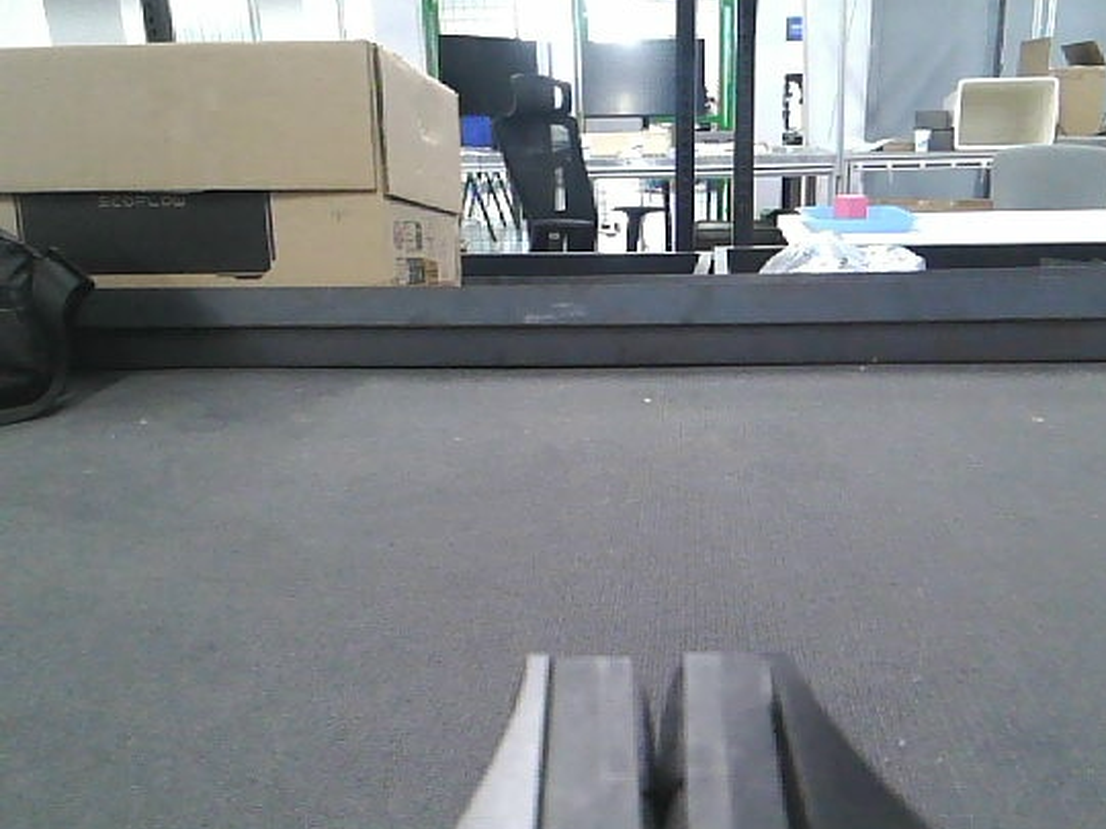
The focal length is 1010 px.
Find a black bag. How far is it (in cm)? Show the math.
Position in the image: (44, 291)
Endpoints: (46, 252), (46, 412)
Span in the image = 412 - 252 = 160 px
Real span: about 12.9 cm
Distance from the camera = focal length * real span / span in the image = 1010 * 12.9 / 160 = 81.4 cm
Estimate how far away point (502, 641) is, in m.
0.46
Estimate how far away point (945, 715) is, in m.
0.40
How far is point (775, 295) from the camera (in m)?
0.88
